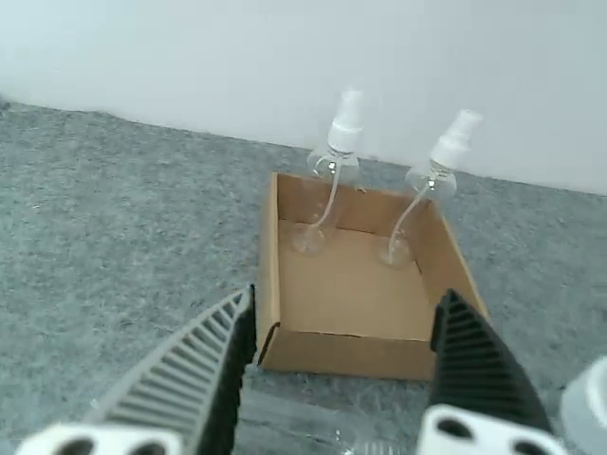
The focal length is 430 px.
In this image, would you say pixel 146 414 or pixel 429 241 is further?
pixel 429 241

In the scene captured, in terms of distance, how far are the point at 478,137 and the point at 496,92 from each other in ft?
0.216

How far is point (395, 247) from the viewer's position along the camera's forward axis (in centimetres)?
44.2

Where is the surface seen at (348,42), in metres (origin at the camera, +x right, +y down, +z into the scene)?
(0.061, -0.213, 0.505)

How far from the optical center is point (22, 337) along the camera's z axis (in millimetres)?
313

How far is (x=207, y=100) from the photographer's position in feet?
1.790

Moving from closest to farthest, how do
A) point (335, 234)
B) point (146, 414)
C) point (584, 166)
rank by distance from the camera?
point (146, 414), point (335, 234), point (584, 166)

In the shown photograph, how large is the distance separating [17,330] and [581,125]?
669 mm

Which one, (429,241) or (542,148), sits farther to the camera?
(542,148)

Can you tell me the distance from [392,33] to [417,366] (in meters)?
0.368

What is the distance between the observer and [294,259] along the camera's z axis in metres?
0.419

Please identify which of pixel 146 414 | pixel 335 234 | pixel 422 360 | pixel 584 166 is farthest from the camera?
pixel 584 166

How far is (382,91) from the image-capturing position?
545mm

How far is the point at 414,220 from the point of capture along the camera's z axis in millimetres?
435

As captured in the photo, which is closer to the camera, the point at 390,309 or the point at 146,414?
the point at 146,414

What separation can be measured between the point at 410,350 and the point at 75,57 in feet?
1.569

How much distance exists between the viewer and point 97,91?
0.529 meters

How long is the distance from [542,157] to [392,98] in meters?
0.244

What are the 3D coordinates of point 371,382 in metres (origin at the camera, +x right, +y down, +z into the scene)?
(0.059, 0.125, 0.343)

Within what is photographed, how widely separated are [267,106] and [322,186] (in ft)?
0.642

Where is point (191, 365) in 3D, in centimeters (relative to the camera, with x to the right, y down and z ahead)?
(-2.2, 3.0, 9.1)

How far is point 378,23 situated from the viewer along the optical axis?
0.491 m

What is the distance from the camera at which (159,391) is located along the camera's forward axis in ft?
0.276
